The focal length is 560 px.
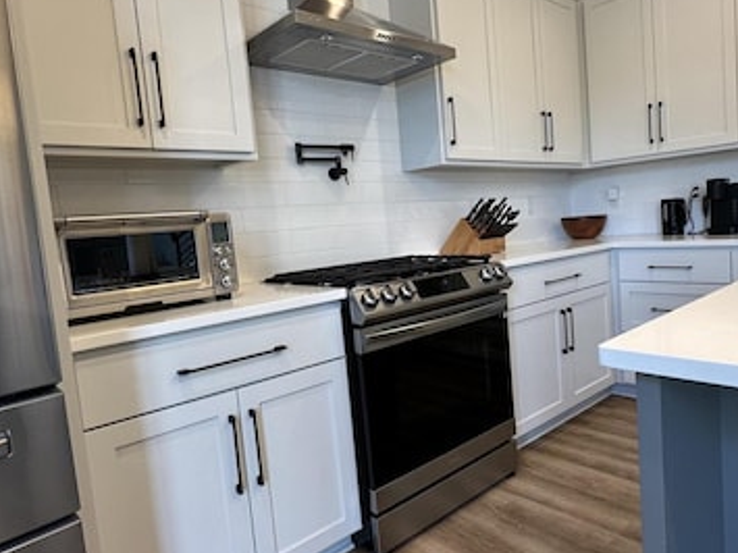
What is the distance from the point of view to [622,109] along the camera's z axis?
3.12 metres

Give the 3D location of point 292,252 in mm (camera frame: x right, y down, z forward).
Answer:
(-308, -105, 2474)

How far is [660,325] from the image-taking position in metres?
0.93

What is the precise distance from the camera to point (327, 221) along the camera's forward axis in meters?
2.58

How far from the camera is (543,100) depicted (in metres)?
3.05

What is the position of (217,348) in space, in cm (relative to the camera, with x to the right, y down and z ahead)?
(-40, 20, 163)

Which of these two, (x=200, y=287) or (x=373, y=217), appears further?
(x=373, y=217)

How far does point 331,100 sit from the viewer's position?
8.48ft

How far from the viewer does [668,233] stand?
10.3 feet

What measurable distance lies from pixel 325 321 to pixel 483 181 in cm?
172

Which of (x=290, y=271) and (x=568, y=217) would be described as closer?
(x=290, y=271)

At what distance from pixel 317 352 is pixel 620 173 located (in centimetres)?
260

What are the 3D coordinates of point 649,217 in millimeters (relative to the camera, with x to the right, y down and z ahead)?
(1802, -378, 3340)

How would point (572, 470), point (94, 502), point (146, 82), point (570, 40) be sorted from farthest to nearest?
point (570, 40)
point (572, 470)
point (146, 82)
point (94, 502)

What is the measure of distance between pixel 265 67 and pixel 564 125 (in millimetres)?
1778

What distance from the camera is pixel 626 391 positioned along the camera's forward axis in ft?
10.2

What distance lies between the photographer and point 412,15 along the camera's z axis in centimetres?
262

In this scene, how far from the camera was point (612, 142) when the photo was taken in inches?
126

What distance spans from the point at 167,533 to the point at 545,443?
70.0 inches

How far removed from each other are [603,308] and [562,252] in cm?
54

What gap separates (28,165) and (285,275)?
1274 mm

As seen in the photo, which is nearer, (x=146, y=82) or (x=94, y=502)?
(x=94, y=502)

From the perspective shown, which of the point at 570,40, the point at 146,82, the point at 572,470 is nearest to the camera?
the point at 146,82
